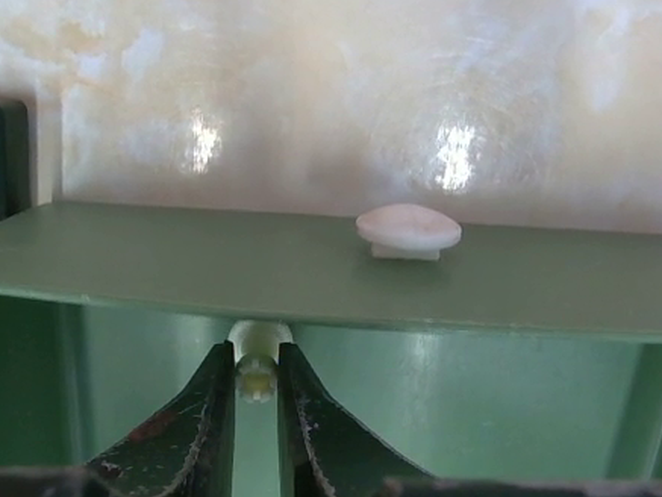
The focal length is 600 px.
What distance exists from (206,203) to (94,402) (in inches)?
2.76

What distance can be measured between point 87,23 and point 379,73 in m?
0.074

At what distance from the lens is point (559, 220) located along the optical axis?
0.165 metres

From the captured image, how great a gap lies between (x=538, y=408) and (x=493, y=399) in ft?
0.046

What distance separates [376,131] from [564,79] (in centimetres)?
4.8

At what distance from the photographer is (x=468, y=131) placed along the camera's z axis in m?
0.157

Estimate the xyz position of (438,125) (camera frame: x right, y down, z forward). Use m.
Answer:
(0.027, -0.031, 0.156)

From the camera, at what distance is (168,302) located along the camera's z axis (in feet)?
0.306

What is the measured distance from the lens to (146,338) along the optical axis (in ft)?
0.544

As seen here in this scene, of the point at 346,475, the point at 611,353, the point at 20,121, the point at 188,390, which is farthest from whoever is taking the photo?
the point at 611,353

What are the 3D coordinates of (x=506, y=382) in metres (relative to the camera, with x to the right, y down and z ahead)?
(0.050, 0.039, 0.175)

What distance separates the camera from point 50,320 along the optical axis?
0.514 ft

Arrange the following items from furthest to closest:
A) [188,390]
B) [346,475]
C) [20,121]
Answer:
1. [20,121]
2. [188,390]
3. [346,475]

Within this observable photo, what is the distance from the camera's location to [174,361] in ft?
0.551

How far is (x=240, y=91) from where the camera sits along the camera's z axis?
5.93 inches

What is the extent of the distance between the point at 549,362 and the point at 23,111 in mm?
159

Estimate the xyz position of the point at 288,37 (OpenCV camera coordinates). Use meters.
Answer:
(-0.011, -0.052, 0.148)

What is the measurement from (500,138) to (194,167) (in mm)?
79

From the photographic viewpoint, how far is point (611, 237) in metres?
0.160

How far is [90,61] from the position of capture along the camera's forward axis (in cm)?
14.6

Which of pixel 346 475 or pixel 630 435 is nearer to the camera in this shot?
pixel 346 475

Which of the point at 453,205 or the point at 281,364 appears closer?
the point at 281,364
